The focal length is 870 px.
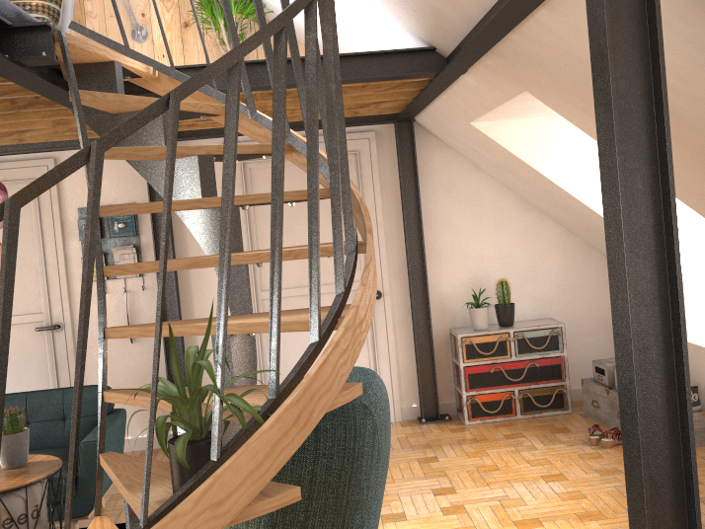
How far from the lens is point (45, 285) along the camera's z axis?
6.74 meters

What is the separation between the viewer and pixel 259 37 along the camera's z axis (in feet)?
8.59

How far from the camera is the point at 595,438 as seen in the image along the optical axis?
5.74m

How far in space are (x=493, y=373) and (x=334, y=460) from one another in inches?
128

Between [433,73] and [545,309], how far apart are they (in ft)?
10.1

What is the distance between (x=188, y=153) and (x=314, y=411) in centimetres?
144

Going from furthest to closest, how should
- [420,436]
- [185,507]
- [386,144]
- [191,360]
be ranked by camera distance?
[386,144] → [420,436] → [191,360] → [185,507]

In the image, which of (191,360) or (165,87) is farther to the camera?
(165,87)

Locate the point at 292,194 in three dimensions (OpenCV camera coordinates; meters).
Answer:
(-0.24, -0.29, 3.59)

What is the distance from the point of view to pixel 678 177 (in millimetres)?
3917

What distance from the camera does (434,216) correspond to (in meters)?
6.92

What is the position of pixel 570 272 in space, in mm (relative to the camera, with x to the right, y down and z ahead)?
(1756, 68, 7002)

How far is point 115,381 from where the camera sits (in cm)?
685

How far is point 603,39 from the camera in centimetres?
208

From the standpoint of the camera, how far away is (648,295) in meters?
2.15

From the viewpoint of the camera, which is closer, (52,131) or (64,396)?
(64,396)

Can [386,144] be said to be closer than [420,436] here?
No

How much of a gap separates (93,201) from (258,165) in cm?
451

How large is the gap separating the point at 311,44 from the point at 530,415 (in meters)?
4.46

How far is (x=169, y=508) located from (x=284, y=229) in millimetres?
4525

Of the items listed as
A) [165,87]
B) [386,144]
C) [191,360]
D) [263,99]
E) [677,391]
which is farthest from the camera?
[386,144]

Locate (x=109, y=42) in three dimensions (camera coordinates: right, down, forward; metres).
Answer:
(-1.19, -1.09, 4.30)

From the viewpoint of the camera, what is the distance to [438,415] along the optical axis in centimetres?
686
